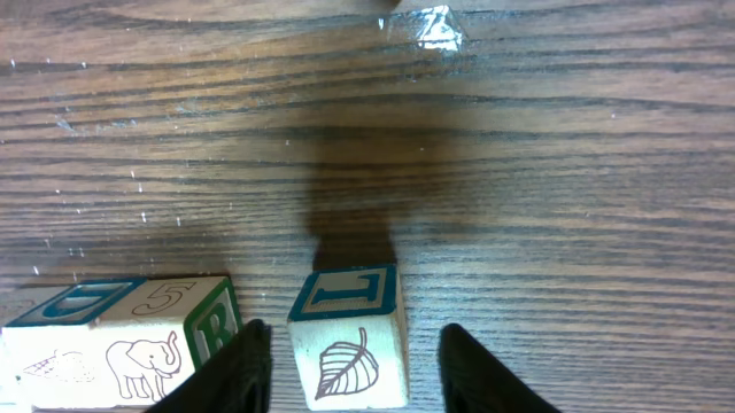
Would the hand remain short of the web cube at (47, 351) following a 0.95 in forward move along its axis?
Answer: No.
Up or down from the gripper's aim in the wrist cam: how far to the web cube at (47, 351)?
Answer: That's 0.6 in down, gripper frame.
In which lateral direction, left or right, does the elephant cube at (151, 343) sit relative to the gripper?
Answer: Left.
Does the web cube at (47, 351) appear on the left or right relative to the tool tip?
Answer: That's left.
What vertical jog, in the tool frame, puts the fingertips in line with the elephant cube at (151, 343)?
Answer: Nudge it 0.4 in down.
